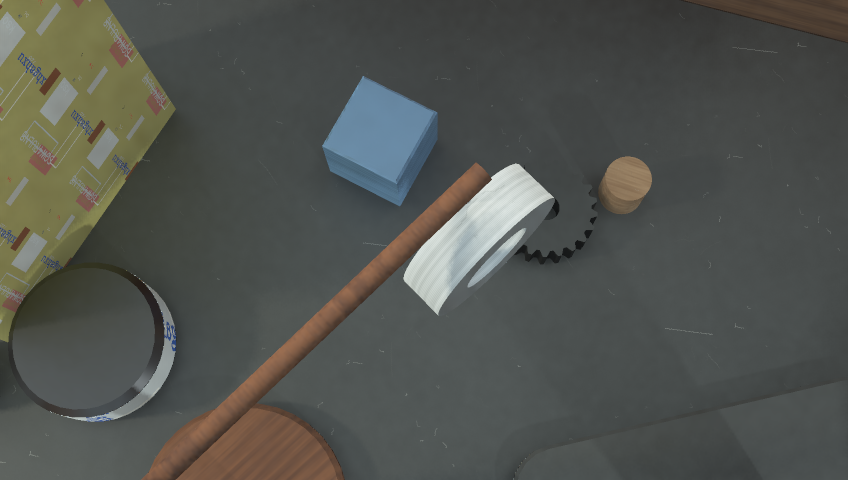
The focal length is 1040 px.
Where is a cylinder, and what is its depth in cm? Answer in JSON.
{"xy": [624, 185], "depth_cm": 58.7}
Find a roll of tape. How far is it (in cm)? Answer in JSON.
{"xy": [478, 239], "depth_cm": 37.2}
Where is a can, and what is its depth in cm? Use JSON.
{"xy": [91, 342], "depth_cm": 56.2}
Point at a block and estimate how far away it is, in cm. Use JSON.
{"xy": [381, 140], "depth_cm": 57.6}
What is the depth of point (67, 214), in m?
0.576
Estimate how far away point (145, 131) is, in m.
0.610
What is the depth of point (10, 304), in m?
0.571
